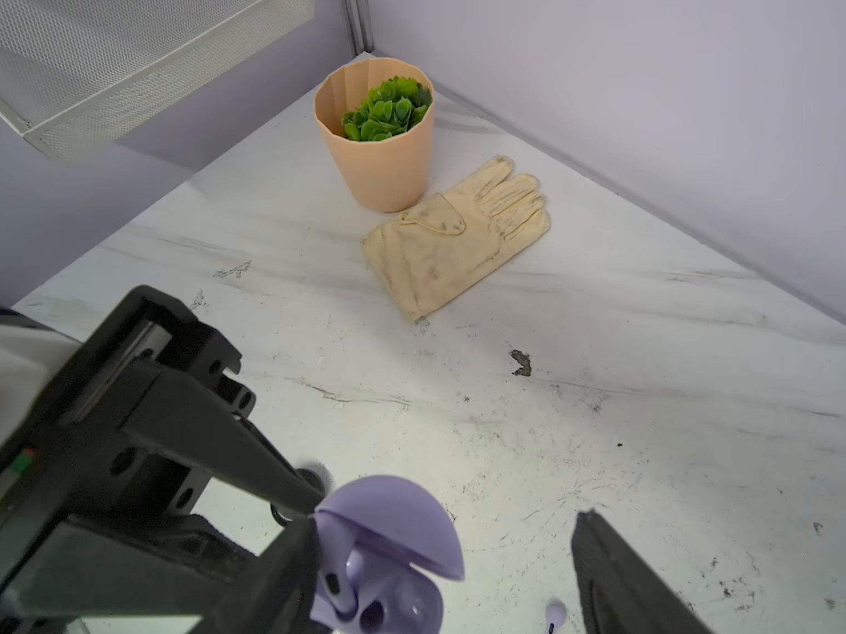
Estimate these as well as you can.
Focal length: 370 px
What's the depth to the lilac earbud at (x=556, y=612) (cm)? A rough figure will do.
approximately 32 cm
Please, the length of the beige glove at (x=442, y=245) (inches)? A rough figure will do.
approximately 10 in
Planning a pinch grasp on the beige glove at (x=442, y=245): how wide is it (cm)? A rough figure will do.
approximately 13 cm
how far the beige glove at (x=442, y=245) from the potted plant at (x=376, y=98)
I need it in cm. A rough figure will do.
approximately 18 cm
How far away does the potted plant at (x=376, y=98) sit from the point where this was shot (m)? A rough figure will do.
approximately 0.43 m
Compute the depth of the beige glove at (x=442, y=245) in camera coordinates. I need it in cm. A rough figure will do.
approximately 48 cm
